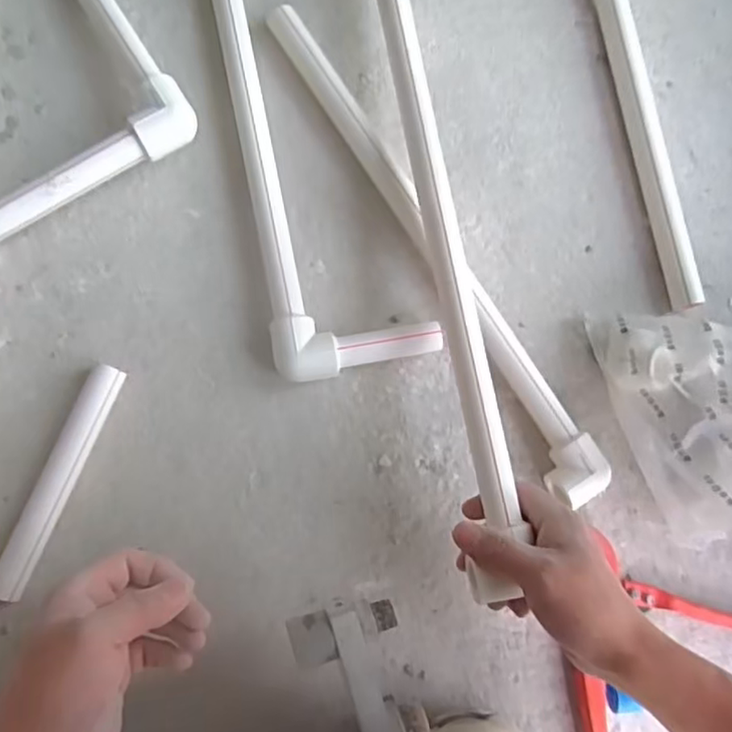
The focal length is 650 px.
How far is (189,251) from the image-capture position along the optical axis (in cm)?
55.8

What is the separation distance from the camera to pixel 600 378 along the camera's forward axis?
55.5 cm

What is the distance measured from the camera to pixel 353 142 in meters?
0.577

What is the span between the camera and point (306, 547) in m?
0.519

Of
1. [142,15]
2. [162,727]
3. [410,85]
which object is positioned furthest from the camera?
[142,15]

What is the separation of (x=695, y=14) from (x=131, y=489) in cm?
67.4

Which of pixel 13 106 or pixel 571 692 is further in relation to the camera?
pixel 13 106

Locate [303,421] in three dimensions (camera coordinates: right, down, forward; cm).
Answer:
(-5.3, 4.9, 53.7)

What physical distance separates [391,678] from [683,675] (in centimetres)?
22.7

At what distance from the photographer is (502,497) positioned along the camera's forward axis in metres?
0.451

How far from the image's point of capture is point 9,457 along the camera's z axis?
0.512 m

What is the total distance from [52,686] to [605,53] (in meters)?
0.661

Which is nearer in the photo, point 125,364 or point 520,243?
point 125,364

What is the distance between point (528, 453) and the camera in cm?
55.2

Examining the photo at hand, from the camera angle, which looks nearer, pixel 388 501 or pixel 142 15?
pixel 388 501

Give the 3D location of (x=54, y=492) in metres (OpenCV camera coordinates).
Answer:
(-0.242, 0.100, 0.488)

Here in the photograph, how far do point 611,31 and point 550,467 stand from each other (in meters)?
0.396

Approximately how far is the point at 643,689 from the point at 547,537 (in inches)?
4.23

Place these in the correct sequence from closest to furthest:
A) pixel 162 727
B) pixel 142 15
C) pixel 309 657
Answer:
pixel 309 657
pixel 162 727
pixel 142 15

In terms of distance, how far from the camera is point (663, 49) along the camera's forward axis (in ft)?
2.127

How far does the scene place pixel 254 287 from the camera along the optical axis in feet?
1.799

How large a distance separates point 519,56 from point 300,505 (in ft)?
1.470

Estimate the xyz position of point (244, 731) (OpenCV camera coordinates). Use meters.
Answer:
(-0.097, 0.291, 0.481)
